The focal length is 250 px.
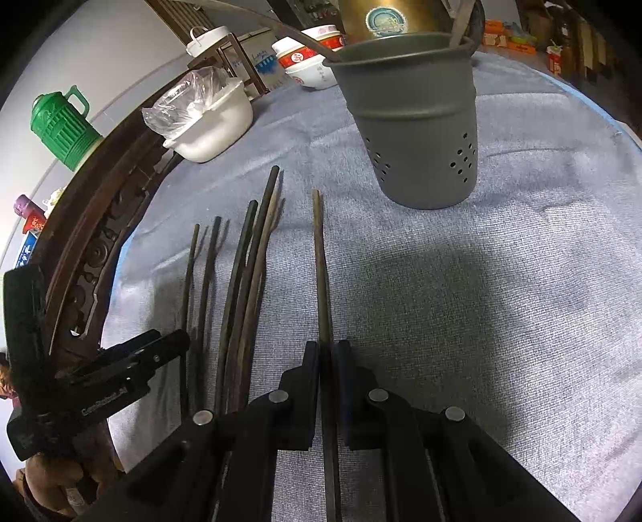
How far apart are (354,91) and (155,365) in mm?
199

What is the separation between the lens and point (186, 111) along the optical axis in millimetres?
264

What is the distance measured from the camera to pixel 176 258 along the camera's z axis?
249mm

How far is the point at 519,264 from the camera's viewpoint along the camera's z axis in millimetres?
104

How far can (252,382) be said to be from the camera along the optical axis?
0.465 feet

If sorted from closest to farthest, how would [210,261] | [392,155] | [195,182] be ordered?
[392,155], [210,261], [195,182]

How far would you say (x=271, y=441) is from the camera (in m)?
0.061

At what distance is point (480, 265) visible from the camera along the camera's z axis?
11.4cm

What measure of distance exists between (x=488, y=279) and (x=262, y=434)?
0.125 metres

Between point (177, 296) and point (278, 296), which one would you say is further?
point (177, 296)

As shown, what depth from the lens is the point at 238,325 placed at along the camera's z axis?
16.0 centimetres

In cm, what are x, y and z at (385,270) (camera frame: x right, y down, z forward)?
(3.5, -0.8, 13.8)

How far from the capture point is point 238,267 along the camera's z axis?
0.183 m

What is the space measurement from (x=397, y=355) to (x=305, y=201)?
5.47 inches

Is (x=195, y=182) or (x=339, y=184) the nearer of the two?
(x=339, y=184)

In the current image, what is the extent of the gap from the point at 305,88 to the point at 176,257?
393mm

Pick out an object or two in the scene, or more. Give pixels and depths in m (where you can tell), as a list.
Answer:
- single chopstick (320,257): 0.158 m
- grey perforated utensil holder (417,121): 0.090 m
- green jug (60,125)

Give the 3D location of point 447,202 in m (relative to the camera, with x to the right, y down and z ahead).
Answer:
(0.076, -0.050, 0.133)
